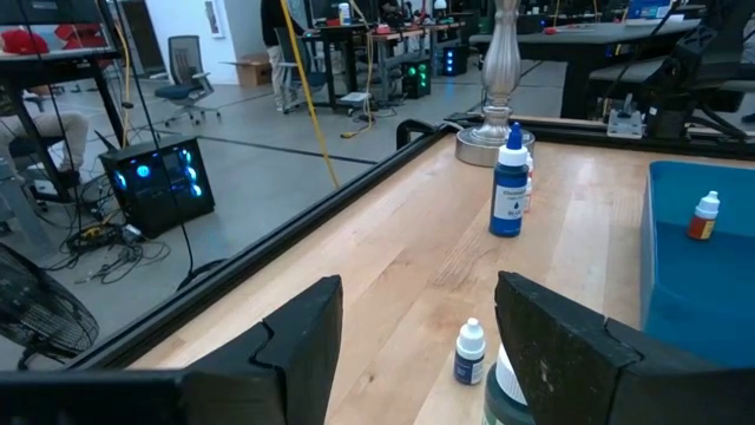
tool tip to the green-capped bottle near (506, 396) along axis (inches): 1.0
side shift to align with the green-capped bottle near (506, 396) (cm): right: 4.2
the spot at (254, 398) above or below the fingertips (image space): below
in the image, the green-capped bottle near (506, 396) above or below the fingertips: below
